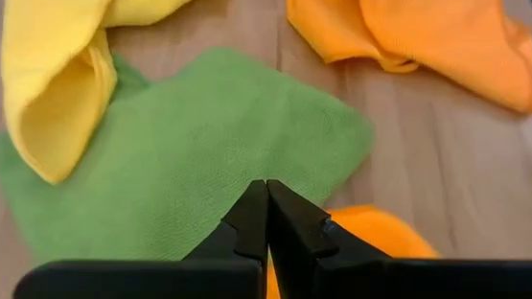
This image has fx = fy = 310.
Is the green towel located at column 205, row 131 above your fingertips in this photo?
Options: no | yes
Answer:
yes
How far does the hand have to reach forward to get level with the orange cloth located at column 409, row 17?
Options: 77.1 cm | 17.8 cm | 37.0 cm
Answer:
17.8 cm
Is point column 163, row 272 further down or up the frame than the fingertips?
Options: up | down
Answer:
down
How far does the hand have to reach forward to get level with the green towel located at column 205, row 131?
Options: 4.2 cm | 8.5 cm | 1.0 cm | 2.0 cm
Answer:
8.5 cm
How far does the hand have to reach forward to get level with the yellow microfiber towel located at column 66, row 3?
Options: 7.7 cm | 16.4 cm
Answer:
16.4 cm
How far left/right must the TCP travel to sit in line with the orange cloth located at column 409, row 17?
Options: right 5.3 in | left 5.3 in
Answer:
right 5.3 in
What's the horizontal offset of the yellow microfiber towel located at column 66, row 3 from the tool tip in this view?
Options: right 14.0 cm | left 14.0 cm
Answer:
left 14.0 cm
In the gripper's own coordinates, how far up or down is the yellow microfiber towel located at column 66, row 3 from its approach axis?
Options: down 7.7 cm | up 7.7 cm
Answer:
up 7.7 cm
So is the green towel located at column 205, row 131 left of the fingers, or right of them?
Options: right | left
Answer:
left
